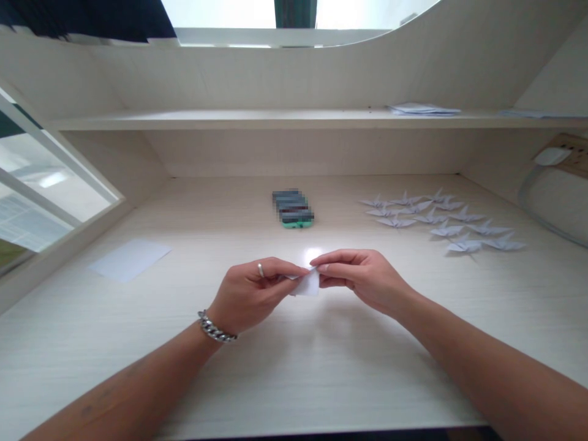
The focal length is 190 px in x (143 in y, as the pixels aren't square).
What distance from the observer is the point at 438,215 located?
424 millimetres

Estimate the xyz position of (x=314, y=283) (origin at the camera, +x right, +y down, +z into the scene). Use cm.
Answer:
(2.5, 10.3, 23.4)

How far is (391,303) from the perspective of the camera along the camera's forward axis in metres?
0.20

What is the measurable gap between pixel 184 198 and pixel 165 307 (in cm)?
45.5

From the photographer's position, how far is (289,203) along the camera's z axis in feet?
1.43

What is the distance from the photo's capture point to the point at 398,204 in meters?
0.48

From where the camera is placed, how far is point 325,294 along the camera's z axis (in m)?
0.29

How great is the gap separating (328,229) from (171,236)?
1.086ft

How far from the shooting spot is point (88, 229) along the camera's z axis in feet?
1.29

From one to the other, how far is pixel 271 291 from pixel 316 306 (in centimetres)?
11.0

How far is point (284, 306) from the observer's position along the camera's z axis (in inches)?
10.76

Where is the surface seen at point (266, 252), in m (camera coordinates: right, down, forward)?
(-0.051, 0.082, 0.367)

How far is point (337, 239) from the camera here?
38.8cm

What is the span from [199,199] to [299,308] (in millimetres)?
531

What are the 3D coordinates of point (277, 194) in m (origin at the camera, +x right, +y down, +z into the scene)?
(-0.040, -0.085, 0.481)

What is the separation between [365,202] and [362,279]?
33.6 centimetres

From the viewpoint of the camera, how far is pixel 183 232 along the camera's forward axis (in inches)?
16.67
